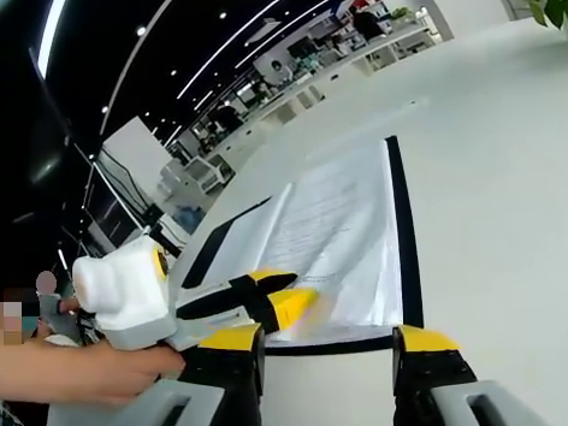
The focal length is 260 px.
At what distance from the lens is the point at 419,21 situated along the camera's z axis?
2.861 metres

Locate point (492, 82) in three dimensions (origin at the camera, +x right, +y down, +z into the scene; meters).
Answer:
(0.342, -0.231, 0.278)

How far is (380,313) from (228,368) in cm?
12.5

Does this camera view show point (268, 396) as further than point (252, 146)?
No

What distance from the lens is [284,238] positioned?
13.07 inches

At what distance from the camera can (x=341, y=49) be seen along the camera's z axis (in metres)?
3.604

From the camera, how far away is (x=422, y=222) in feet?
0.672

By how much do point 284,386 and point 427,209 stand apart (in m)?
0.206

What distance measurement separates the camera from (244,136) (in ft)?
9.074

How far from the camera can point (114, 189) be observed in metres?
0.579

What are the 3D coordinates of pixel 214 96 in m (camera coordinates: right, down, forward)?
(-1.662, -2.637, 5.266)

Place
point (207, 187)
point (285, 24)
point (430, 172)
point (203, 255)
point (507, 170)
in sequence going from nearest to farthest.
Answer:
point (507, 170)
point (430, 172)
point (203, 255)
point (207, 187)
point (285, 24)

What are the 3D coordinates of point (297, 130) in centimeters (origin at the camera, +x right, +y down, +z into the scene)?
(4.3, -28.7, 85.3)

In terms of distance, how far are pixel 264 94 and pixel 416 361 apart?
5984 mm

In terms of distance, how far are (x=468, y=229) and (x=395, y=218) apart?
0.247 feet

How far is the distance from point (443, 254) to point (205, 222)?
73.4 cm

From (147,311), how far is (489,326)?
0.222 meters

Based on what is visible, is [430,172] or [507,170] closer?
[507,170]

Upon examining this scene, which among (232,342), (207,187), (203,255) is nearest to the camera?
(232,342)

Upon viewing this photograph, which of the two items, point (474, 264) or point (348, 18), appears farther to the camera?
point (348, 18)

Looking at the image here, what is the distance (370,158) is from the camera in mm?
350

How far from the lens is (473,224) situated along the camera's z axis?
0.163 meters

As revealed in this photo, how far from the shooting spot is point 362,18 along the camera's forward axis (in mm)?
3300
